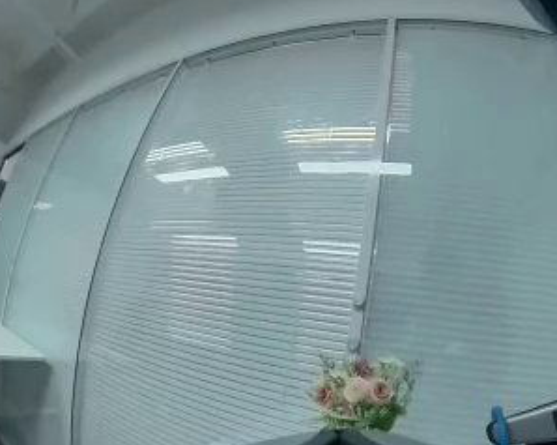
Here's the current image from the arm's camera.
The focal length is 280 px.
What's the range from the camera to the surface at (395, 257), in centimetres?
Roughly 67.4 cm.
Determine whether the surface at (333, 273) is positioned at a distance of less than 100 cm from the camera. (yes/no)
Yes.
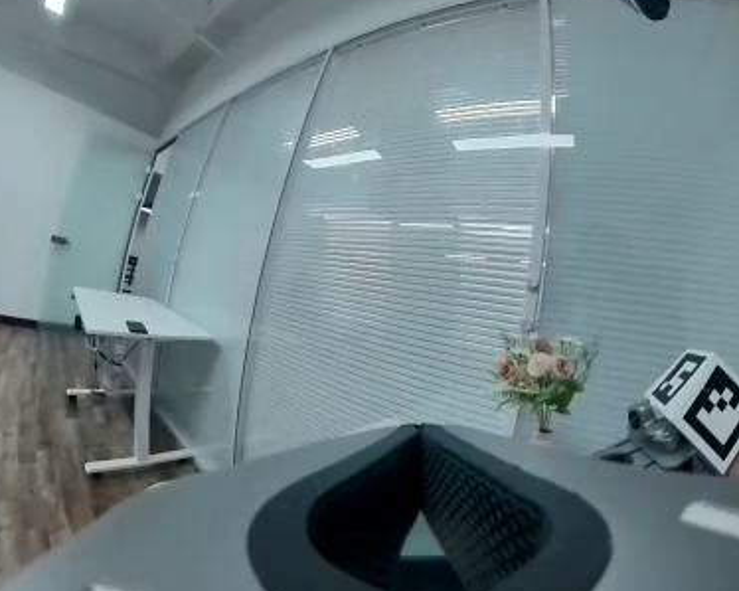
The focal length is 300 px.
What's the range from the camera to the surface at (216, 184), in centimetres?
Roughly 182.2 cm.
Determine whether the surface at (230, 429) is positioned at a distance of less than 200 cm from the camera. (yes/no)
Yes.
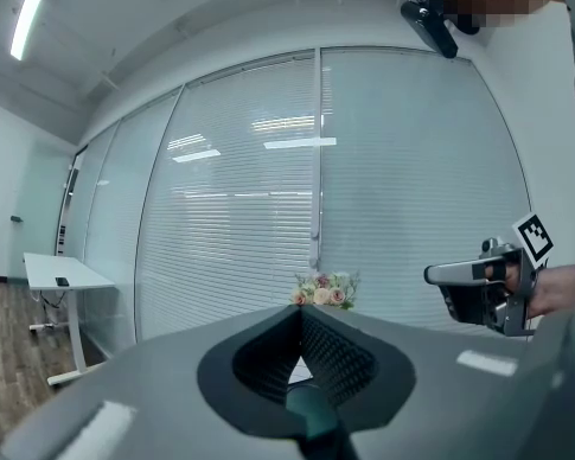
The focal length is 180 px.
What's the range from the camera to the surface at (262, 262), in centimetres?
Roughly 74.2 cm.
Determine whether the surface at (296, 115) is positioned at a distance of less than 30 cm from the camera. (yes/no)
No.
